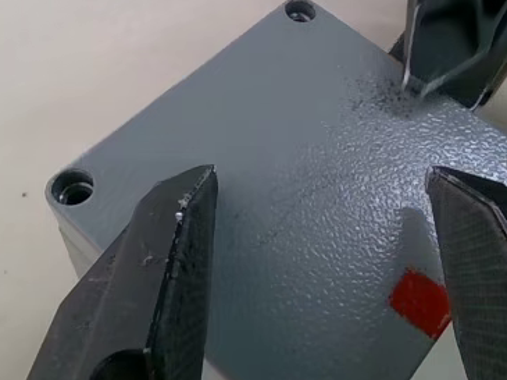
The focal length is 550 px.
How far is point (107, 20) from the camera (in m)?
0.207
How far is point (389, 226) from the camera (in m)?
0.103
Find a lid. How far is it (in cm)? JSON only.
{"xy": [297, 226], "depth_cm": 10.1}
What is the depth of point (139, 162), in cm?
10.5
